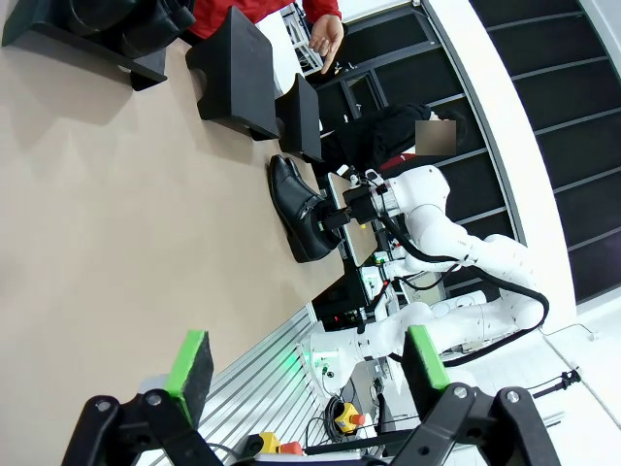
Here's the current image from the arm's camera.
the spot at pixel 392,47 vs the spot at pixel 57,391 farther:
the spot at pixel 392,47
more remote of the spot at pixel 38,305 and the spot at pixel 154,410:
the spot at pixel 38,305
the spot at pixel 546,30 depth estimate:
3.326 meters
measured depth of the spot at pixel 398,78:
4.390 meters
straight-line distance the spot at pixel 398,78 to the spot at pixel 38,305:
4.946 meters
